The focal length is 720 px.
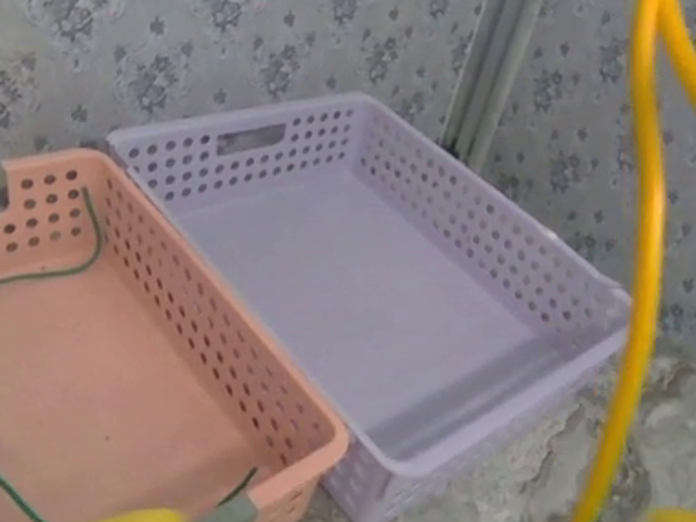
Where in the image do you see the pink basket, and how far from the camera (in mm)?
(220, 333), 440 mm

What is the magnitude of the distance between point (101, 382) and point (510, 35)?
535 mm

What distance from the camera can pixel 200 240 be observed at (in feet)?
1.901

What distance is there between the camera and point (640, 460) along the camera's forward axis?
500 millimetres

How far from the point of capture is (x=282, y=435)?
41.2 centimetres

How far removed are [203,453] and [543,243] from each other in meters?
0.296

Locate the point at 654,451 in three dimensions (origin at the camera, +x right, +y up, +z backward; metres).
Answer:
(0.227, -0.141, -0.509)

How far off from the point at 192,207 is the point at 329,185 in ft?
0.446

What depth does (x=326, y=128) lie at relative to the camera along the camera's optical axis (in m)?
0.658

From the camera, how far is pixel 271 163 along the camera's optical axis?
63.9 centimetres

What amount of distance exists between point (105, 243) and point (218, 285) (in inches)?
5.75

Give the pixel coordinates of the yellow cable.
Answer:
(649, 208)

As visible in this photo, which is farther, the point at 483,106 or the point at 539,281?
the point at 483,106

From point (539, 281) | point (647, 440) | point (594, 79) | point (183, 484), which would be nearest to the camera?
point (183, 484)

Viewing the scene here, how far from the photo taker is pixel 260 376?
41.6cm

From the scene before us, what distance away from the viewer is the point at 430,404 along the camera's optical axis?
499 millimetres

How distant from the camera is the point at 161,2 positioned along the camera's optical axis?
1.750 ft

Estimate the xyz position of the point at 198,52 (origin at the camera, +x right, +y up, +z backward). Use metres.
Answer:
(-0.117, 0.164, -0.576)

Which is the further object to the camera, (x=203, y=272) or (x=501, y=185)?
(x=501, y=185)
